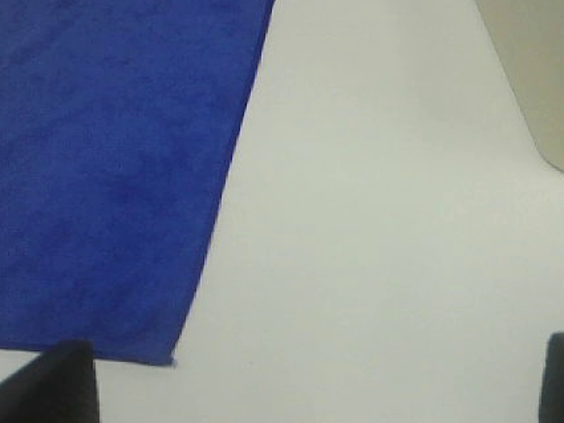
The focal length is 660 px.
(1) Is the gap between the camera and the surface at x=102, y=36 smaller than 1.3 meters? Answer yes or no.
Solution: yes
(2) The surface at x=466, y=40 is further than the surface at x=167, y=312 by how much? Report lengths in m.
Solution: 0.16
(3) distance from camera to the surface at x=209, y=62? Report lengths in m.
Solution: 0.56
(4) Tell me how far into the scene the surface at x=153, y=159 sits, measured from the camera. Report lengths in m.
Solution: 0.50
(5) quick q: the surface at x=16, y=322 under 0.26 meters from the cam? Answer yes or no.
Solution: no
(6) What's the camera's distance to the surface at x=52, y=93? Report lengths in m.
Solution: 0.54
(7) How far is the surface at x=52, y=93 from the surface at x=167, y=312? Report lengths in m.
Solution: 0.23
